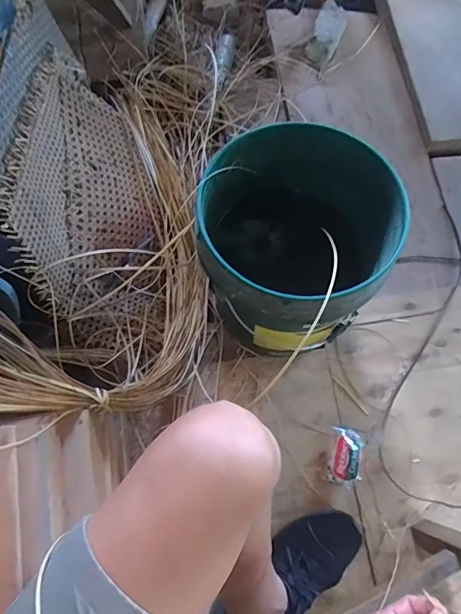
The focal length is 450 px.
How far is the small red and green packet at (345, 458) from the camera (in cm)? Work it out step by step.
Edge pixels: (349, 428), (341, 484)
True size ≈ 10.2 cm
Apparent size = √((349 - 341)² + (484 - 428)²) = 57 px
Depth = focal length · true size / apparent size = 450 · 10.2 / 57 = 80.5 cm
